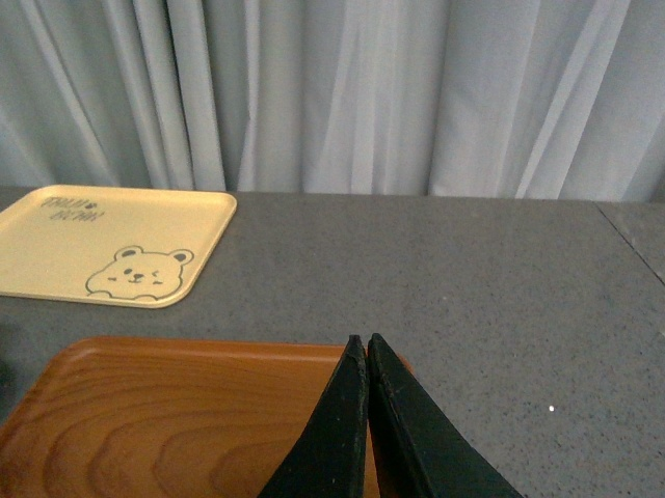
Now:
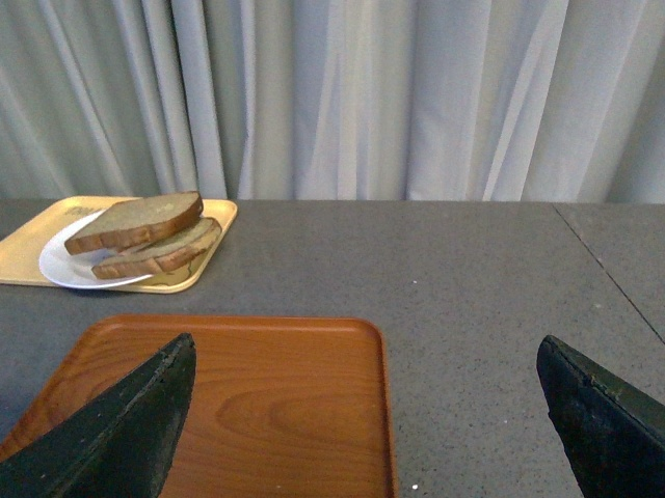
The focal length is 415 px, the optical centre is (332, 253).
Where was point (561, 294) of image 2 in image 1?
[618, 316]
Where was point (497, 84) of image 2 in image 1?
[545, 64]
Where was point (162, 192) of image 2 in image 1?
[152, 182]
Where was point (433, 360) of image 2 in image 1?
[474, 403]
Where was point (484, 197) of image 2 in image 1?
[518, 193]
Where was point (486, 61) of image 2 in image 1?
[535, 36]
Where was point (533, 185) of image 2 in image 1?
[574, 181]
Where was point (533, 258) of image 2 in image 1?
[580, 270]
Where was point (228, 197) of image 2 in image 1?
[226, 188]
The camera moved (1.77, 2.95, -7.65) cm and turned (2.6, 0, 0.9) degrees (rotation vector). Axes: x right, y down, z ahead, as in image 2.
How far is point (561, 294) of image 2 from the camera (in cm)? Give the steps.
Same point in image 1: (618, 316)
Lens distortion: small
With the camera's turn undone = (618, 316) rotated by (-2.6, 0, -0.9) degrees = (621, 331)
Shift in x = 621 - 561 = 60 px
Pixels from centre = 621 - 332 = 289 px
Depth = (focal length × move right - pixels from centre × move ahead) / shift = (415 × 1.77 - 289 × (-7.65)) / 60 = (734.55 - (-2210.85)) / 60 = 2945.4 / 60 = 49.1 cm
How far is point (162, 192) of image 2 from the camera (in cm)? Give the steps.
Same point in image 1: (152, 182)
Lens distortion: small
With the camera's turn undone = (152, 182) rotated by (-2.6, 0, -0.9) degrees = (152, 204)
Shift in y = 204 - 192 = 12 px
Pixels from centre = 204 - 253 = -49 px
Depth = (focal length × move down - pixels from centre × move ahead) / shift = (415 × 2.95 - (-49) × (-7.65)) / 12 = (1224.25 - 374.85) / 12 = 849.4 / 12 = 70.8 cm
